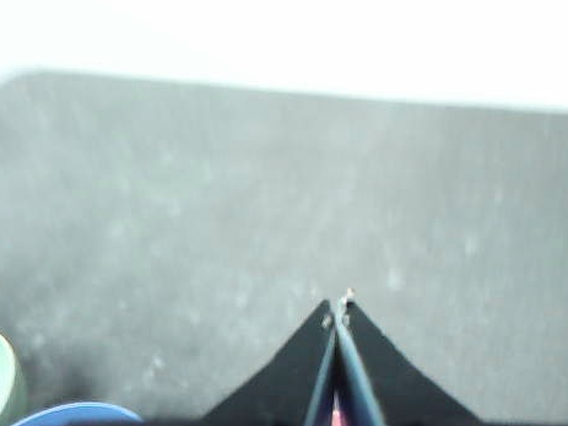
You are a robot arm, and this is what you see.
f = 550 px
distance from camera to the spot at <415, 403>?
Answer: 8.3 cm
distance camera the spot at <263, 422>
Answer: 5.8 cm
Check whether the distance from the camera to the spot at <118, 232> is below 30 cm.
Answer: no
